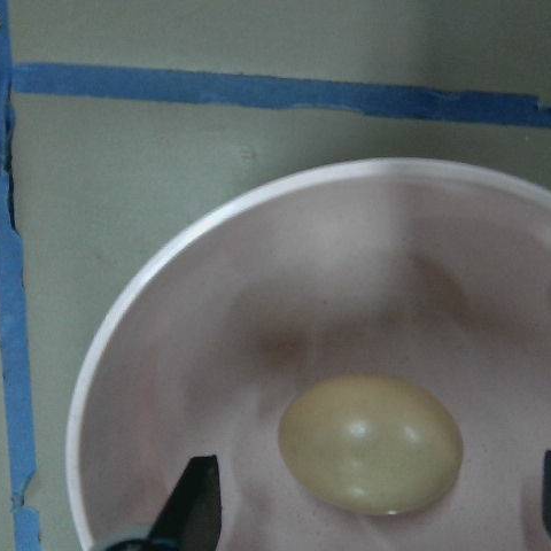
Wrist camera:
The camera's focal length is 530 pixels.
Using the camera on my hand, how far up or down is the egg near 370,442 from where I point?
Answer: up 11 millimetres
